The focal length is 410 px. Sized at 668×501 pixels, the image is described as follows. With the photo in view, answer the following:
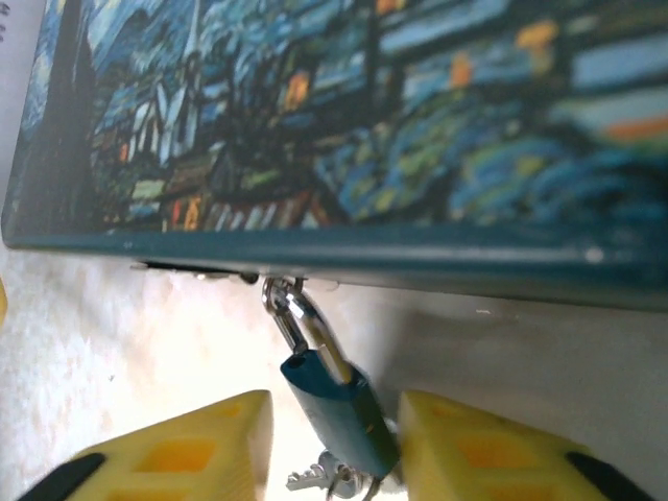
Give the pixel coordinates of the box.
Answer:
(365, 125)

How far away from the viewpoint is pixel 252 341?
150 mm

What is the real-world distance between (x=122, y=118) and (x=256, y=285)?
9.4 centimetres

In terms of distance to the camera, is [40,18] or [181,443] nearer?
[181,443]

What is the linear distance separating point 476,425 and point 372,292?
0.052m

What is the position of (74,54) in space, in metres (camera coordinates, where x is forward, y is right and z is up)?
(0.087, -0.056, 0.043)

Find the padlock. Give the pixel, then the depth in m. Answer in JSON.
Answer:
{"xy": [336, 419], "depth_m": 0.085}

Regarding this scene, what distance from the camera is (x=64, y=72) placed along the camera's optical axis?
9.1cm

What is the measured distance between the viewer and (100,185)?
0.218 ft

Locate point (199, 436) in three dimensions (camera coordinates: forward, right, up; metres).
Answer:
(0.071, -0.023, -0.032)

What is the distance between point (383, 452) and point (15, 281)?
463mm

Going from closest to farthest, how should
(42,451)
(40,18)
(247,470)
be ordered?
(247,470) → (42,451) → (40,18)

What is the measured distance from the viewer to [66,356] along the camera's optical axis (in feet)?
0.907

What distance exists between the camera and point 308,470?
0.123 metres

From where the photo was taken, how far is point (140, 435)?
0.230ft

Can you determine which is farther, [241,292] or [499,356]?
[241,292]

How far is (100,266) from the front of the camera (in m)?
0.261

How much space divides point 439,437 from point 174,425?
0.154 feet

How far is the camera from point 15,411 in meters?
0.335
